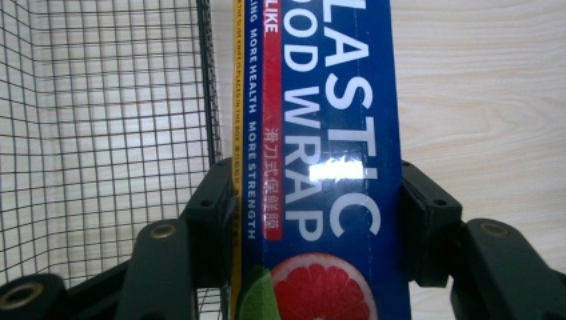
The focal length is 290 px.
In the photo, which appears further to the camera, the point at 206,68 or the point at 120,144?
the point at 120,144

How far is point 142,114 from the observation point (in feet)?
0.81

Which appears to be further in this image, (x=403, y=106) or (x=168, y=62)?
(x=403, y=106)

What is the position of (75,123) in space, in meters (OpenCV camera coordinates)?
(-0.174, -0.031, 0.240)

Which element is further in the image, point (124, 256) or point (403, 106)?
point (403, 106)

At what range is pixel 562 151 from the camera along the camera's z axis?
29.2 centimetres

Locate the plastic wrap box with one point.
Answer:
(327,160)

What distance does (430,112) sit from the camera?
0.907 ft

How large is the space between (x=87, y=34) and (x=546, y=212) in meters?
0.46

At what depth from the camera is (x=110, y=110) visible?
0.24m

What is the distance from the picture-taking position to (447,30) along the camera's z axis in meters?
0.28

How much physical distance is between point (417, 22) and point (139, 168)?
0.29m

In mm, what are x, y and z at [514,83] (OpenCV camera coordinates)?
(231, -77, 287)

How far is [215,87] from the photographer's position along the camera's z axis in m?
0.25

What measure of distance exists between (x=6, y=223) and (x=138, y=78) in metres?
0.16

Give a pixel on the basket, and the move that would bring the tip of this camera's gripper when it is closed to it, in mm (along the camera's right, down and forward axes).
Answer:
[100,126], offset (-164, -36, 130)

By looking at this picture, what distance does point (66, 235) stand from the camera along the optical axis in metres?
0.24

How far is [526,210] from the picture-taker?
0.944ft

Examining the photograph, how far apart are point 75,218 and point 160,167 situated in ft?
0.27
